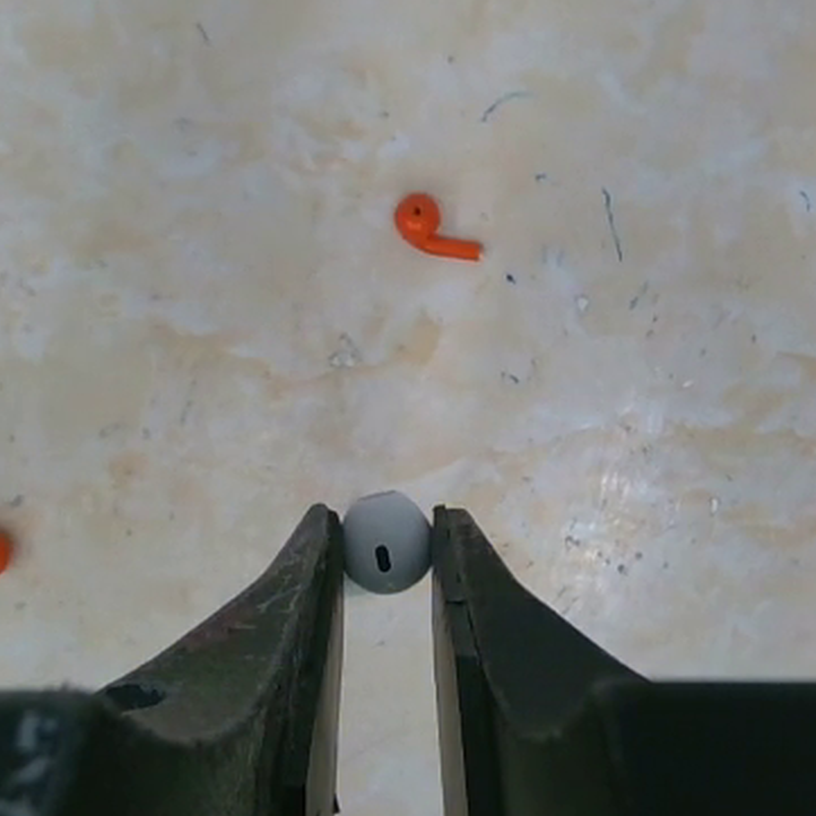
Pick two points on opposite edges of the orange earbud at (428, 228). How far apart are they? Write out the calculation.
Real span ≈ 2.7 cm
Edge pixels: (401, 201), (459, 259)
Span in the image = sqrt((459 - 401)^2 + (259 - 201)^2) = 82 px
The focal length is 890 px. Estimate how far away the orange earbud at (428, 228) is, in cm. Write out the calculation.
Depth = focal length * real span / span in the image = 890 * 2.7 / 82 = 29.3 cm
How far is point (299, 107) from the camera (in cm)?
29.8
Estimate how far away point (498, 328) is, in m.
0.304
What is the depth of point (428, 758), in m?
0.318
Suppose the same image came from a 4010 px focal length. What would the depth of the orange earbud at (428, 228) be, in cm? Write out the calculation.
Depth = focal length * real span / span in the image = 4010 * 2.7 / 82 = 132.0 cm
